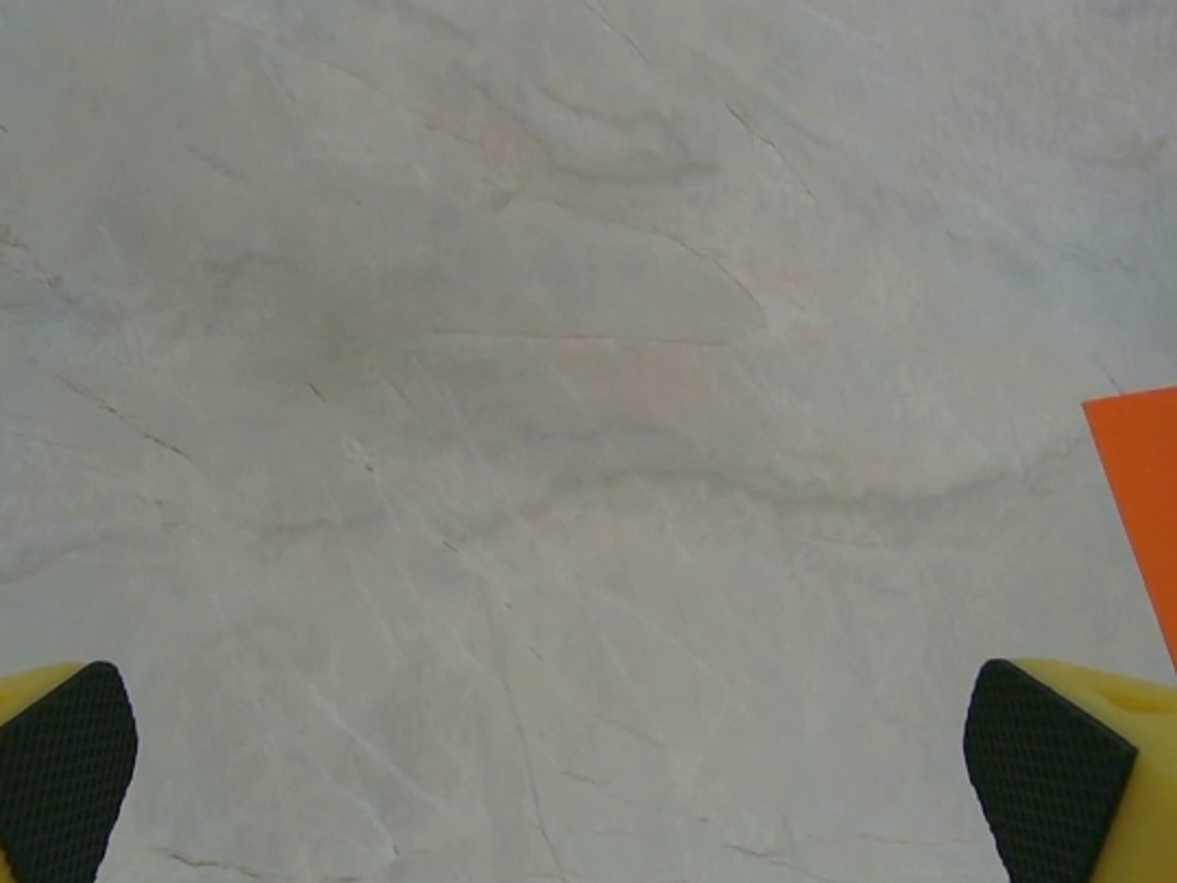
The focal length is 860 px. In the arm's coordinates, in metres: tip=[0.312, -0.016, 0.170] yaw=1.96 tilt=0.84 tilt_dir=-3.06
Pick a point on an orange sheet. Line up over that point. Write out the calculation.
Orange sheet: pixel (1173, 445)
Going straight down, the gripper lands at: (365, 693)
Gap right in the picture ≈ 0.316 m
Gap up in the picture ≈ 0.090 m
Picture right, in the arm's axes = (cos(yaw), sin(yaw)) = (cos(1.96), sin(1.96)) = (-0.379, 0.925)
Picture up, in the arm's axes = (-sin(yaw), cos(yaw)) = (-0.925, -0.379)
Move = gap right × picture right + gap up × picture up = 0.316 × (-0.379, 0.925) + 0.090 × (-0.925, -0.379) = (-0.203, 0.258) m
Goal = tip + move = (0.312, -0.016) + (-0.203, 0.258) = (0.109, 0.242) m
Distance to move = √((-0.203)² + 0.258²) = 0.328 m
Lined up already (within 0.02 m)? 0.328 ≥ 0.02, so no
